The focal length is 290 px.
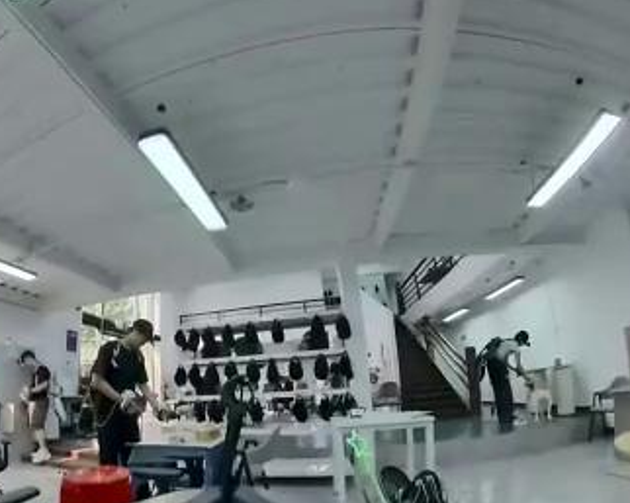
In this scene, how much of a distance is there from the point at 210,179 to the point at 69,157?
1.177 m

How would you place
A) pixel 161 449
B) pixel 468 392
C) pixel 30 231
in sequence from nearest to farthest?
pixel 161 449
pixel 30 231
pixel 468 392

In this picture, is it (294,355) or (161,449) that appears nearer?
(161,449)

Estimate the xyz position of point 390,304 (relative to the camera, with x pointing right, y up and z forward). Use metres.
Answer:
(1.328, -0.874, 5.264)

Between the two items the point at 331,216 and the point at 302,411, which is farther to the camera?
the point at 331,216

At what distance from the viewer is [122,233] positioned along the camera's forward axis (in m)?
2.947

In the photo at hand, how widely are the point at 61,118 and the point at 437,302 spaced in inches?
204.92

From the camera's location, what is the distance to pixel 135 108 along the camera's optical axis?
1755mm

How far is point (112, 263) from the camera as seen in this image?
135.55 inches

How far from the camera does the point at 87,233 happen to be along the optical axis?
2.743 m

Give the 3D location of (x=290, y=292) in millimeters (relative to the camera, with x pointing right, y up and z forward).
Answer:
(-415, -711, 5241)

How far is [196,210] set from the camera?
91.96 inches

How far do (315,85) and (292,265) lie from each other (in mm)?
2385

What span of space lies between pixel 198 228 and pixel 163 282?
132.7 cm

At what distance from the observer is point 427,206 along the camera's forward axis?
137.10 inches

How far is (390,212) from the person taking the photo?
3297 millimetres

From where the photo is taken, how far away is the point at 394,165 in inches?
105.27

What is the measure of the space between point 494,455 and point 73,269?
5.770 metres

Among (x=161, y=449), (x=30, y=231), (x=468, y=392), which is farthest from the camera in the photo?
(x=468, y=392)

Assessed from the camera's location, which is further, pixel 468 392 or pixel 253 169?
pixel 468 392

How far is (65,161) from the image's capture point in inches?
73.65

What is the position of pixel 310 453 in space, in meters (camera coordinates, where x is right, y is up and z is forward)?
(0.059, -2.479, 3.187)

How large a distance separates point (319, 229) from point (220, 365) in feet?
6.502
